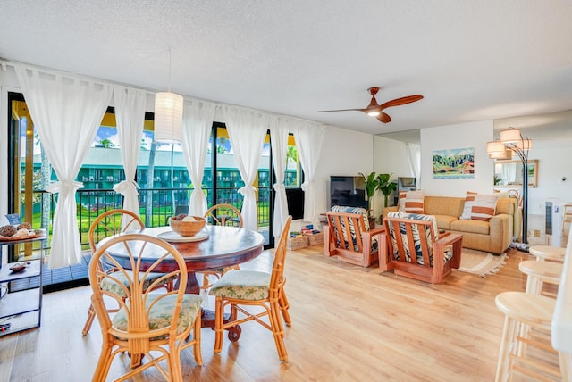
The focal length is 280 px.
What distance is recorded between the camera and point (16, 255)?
10.1 ft

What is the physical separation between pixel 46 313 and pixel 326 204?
4619 millimetres

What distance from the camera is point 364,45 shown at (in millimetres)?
2410

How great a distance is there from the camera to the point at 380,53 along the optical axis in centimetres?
256

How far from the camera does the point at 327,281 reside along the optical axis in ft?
11.0

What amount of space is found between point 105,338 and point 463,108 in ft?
17.1

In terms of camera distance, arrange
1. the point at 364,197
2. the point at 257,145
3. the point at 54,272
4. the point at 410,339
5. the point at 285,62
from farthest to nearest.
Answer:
the point at 364,197 → the point at 257,145 → the point at 54,272 → the point at 285,62 → the point at 410,339

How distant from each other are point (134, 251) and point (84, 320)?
51.5 inches

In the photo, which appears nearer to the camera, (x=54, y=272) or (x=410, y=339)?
(x=410, y=339)

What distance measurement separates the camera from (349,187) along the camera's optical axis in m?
5.84

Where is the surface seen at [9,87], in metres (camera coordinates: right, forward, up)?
(-2.80, 2.87, 1.05)

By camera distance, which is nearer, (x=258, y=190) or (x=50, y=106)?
(x=50, y=106)

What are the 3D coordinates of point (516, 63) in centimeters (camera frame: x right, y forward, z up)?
(225, 278, 125)

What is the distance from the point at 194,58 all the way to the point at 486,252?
5100 mm

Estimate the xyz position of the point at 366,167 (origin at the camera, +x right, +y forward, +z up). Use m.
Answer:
(1.97, 6.91, 0.58)

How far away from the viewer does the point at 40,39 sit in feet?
7.63

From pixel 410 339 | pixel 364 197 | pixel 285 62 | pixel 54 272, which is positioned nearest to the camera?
pixel 410 339

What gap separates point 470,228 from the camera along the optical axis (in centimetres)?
472

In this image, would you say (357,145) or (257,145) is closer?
(257,145)

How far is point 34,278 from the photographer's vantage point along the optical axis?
310 cm

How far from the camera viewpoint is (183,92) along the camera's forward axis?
373 centimetres

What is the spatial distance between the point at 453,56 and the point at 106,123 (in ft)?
13.1

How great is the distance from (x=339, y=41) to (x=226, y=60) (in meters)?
1.08
